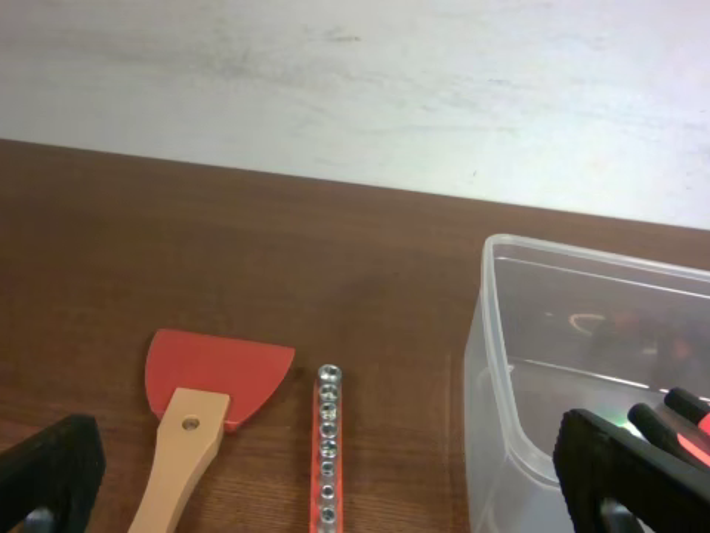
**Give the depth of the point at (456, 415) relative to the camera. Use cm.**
32.4 centimetres

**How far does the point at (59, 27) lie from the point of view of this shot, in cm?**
53.5 centimetres

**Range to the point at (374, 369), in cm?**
34.9 centimetres

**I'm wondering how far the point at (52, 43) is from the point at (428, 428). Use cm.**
59.3 centimetres

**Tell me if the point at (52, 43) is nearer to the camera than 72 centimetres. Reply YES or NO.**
YES

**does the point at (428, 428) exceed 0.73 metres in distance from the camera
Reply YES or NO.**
NO

